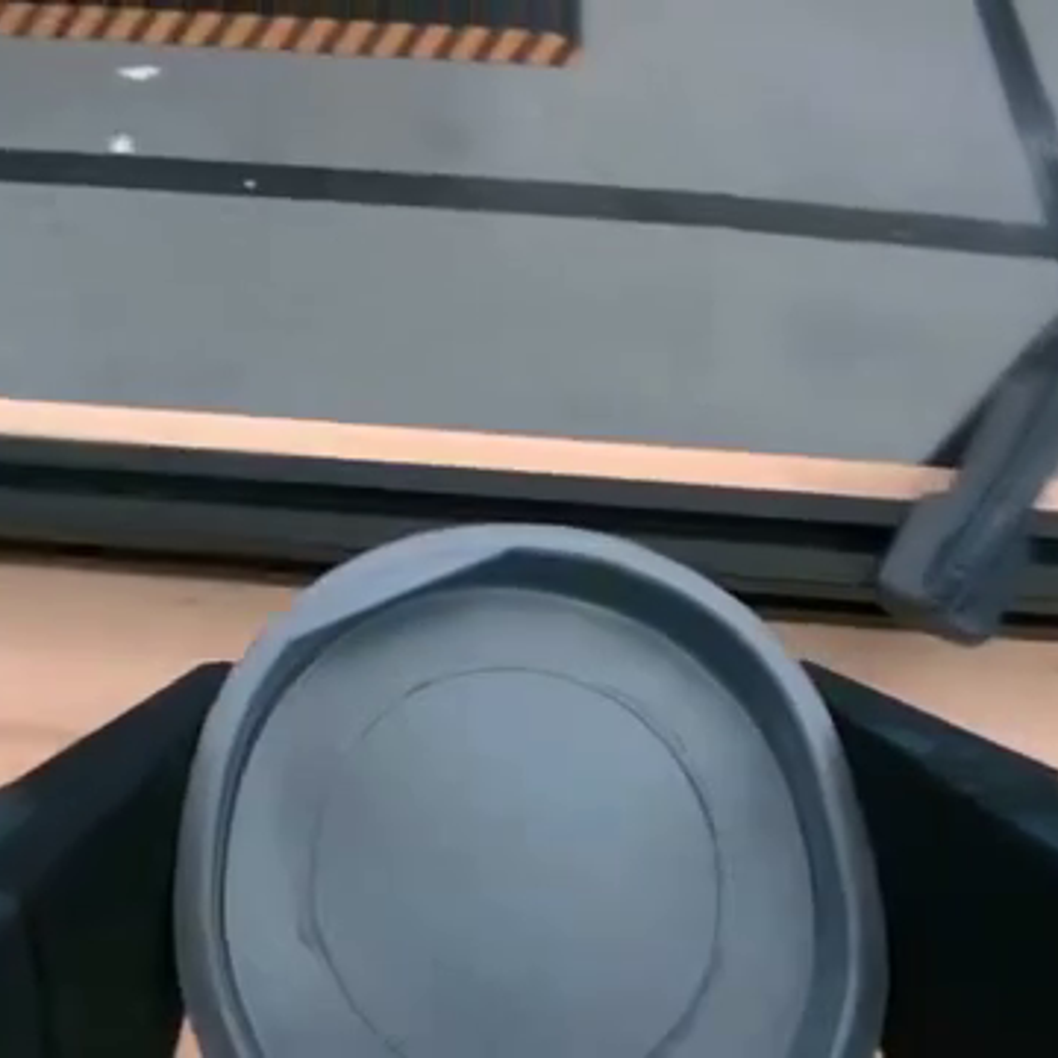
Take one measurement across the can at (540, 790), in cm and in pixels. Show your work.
True span ≈ 6.1 cm
Edges: (189, 790), (853, 790)
Apparent span = 853 − 189 = 664 px
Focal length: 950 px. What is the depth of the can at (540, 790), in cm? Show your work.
Distance from the camera = focal length × true span ÷ apparent span = 950 × 6.1 ÷ 664 = 8.7 cm
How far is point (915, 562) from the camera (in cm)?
18.7
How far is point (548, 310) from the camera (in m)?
1.343
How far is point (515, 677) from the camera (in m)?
0.091
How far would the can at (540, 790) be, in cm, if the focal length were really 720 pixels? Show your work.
Distance from the camera = focal length × true span ÷ apparent span = 720 × 6.1 ÷ 664 = 6.6 cm
